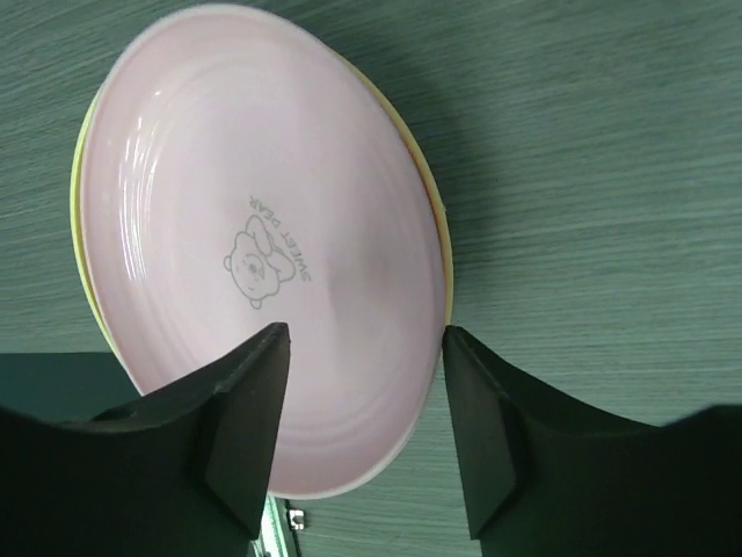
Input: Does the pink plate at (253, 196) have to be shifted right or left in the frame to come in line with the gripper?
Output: Right
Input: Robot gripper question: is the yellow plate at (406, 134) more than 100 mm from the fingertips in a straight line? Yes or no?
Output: No
